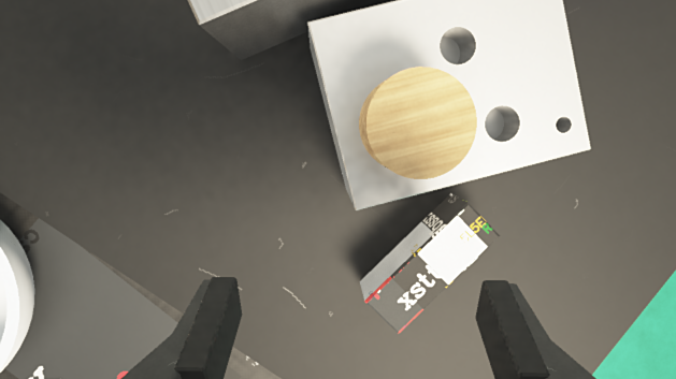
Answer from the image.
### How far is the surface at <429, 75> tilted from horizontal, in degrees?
~0°.

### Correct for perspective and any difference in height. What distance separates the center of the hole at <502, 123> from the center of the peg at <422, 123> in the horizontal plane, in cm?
~3 cm.

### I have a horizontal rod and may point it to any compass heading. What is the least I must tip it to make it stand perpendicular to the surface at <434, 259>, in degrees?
~90°.

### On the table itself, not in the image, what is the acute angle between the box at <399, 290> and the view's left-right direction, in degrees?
~44°.

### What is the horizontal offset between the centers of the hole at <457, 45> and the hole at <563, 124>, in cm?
~5 cm.

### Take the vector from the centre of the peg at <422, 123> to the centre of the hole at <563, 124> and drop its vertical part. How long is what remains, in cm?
~5 cm.

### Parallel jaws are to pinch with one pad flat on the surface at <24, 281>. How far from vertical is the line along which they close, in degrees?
~83°.

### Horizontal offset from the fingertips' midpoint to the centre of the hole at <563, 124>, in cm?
~9 cm.

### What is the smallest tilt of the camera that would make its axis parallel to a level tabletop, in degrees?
~81°.

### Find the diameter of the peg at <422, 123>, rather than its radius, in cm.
~3 cm.

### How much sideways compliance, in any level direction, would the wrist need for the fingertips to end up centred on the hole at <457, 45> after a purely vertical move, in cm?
~8 cm.

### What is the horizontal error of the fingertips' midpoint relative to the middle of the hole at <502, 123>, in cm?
~7 cm.

